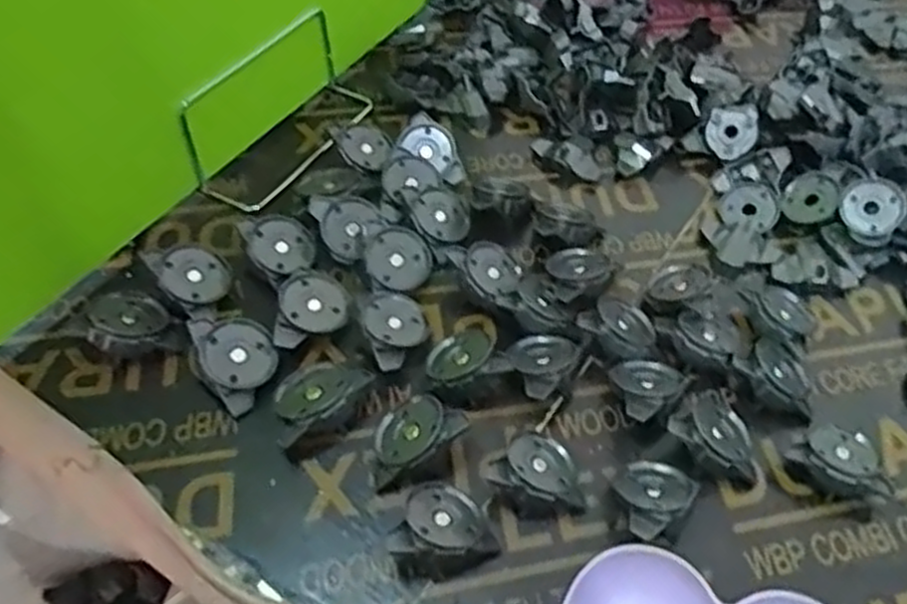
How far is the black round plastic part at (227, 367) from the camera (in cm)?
47.0
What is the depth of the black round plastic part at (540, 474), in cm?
43.6
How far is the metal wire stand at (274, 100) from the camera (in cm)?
58.3
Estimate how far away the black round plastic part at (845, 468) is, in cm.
45.9
